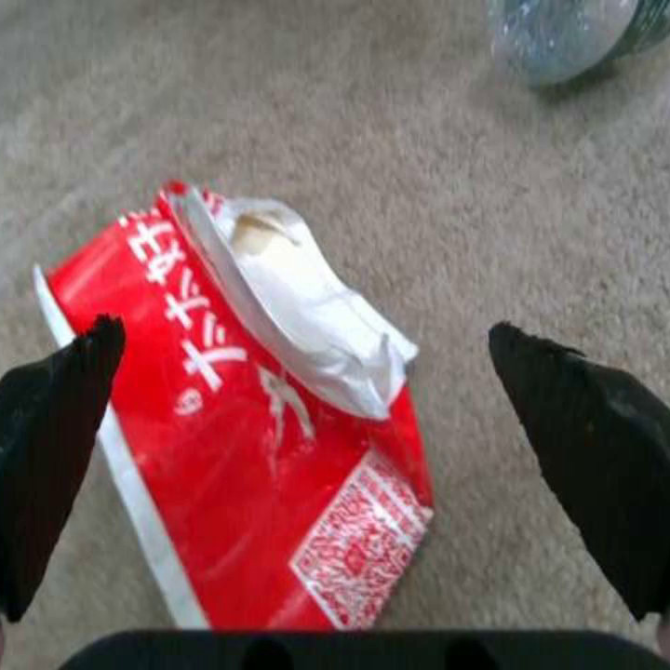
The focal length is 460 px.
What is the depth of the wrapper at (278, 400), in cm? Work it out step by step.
Actual size: about 11.5 cm
Endpoints: (111, 471), (414, 344)
Size in pixels = sqrt((414 - 111)^2 + (471 - 344)^2) = 329 px
Distance = focal length * actual size / size in pixels = 460 * 11.5 / 329 = 16.1 cm
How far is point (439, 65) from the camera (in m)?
0.255
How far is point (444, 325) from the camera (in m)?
0.183
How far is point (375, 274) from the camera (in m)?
0.197
